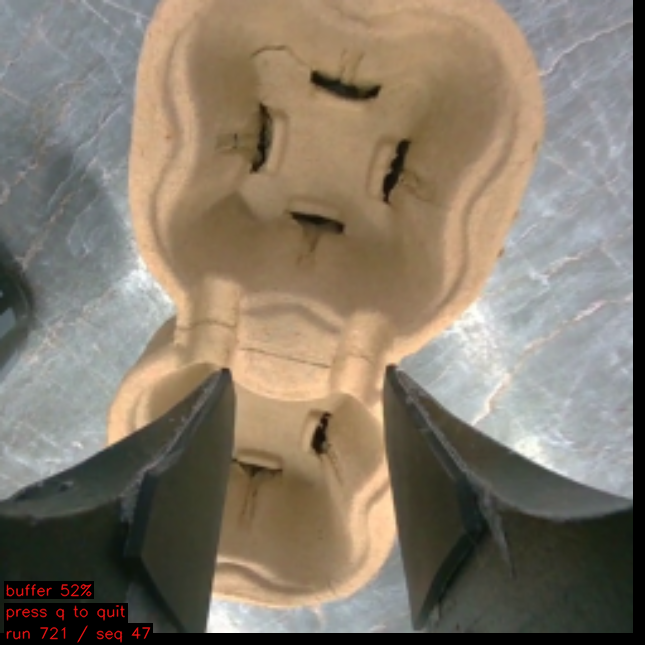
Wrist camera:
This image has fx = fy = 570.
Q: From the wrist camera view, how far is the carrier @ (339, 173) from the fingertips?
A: 8.5 centimeters, roughly.
